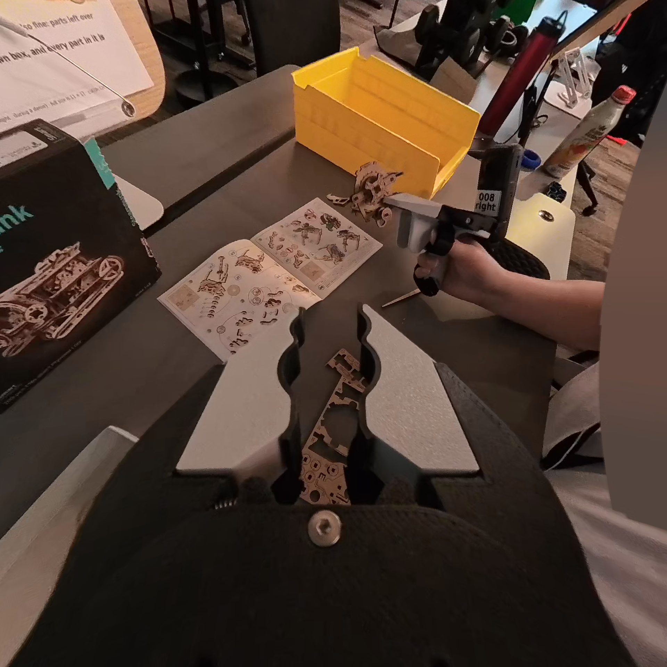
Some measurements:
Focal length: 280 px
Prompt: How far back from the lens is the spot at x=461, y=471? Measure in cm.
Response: That's 6.3cm.

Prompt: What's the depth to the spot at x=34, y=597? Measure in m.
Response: Roughly 0.211m.

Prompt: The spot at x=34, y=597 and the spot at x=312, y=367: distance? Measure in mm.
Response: It's about 285mm.

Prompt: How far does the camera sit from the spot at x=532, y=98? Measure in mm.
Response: Approximately 680mm.

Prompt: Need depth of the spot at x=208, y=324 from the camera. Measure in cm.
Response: 33.3cm.

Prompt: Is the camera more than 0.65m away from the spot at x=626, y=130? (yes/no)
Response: Yes

